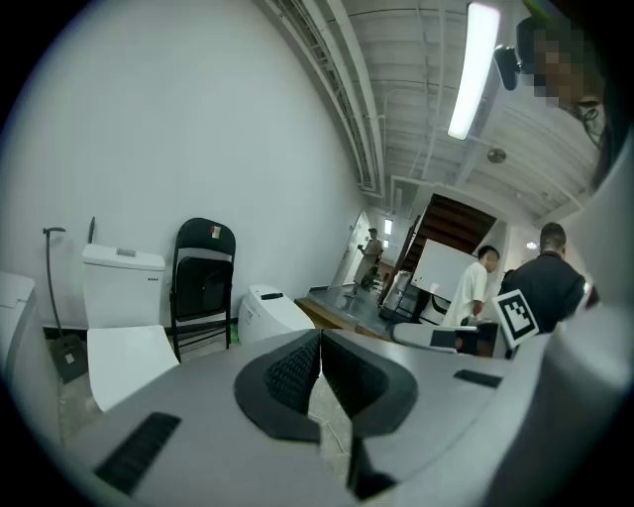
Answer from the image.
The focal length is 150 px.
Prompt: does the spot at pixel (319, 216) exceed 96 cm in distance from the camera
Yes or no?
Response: yes

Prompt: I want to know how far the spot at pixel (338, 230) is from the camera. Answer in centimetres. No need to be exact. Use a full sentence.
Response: Looking through the camera, the spot at pixel (338, 230) is about 267 cm away.

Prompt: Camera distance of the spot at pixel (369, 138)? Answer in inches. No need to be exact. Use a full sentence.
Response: The spot at pixel (369, 138) sits 65 in from the camera.

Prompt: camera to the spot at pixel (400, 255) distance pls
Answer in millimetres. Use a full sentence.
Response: The distance between the lens and the spot at pixel (400, 255) is 3773 mm.

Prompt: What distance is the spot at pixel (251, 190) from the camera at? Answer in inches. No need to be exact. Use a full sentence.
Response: The estimated depth of the spot at pixel (251, 190) from the camera is 42 in.

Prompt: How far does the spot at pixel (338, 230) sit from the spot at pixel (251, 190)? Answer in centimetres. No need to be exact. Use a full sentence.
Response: As the crow flies, the spot at pixel (251, 190) to the spot at pixel (338, 230) is 183 cm.

